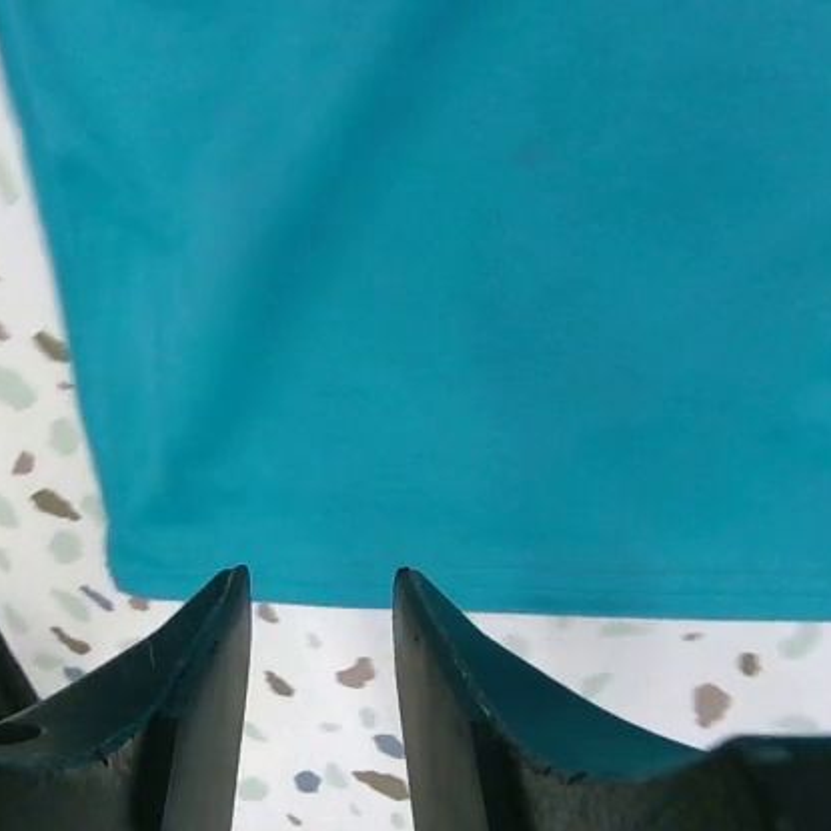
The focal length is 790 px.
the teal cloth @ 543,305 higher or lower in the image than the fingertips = higher
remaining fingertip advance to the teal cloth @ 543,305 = 9.8 cm
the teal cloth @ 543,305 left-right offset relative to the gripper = 6.2 cm to the right
